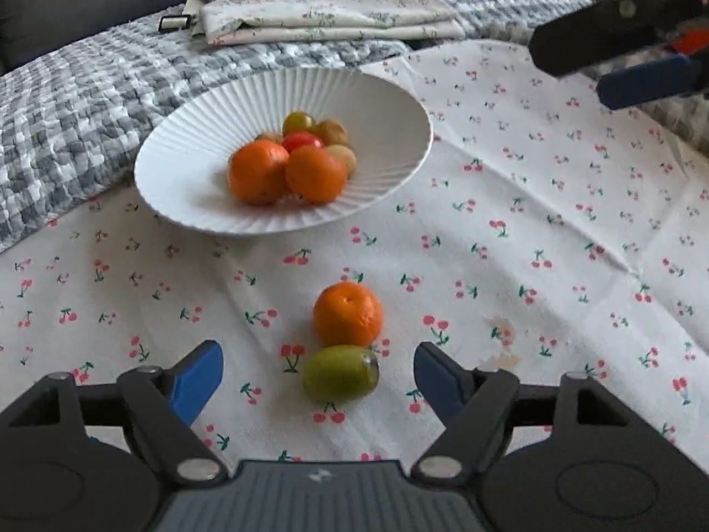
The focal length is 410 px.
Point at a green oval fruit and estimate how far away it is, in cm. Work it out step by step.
Location: (344, 372)
Edges: (303, 381), (378, 366)
Apparent size = √((378 - 303)² + (381 - 366)²) = 76 px
Actual size ≈ 3.5 cm
Distance = focal length × actual size / apparent size = 410 × 3.5 / 76 = 18.9 cm
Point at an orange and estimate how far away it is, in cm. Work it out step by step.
Location: (347, 315)
Edges: (313, 314), (382, 314)
Apparent size = 382 - 313 = 69 px
Actual size ≈ 3.4 cm
Distance = focal length × actual size / apparent size = 410 × 3.4 / 69 = 20.2 cm
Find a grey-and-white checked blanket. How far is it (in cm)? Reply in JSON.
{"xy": [53, 133], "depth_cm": 30.5}
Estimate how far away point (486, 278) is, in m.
0.224
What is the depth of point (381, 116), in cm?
30.6
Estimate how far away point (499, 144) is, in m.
0.315
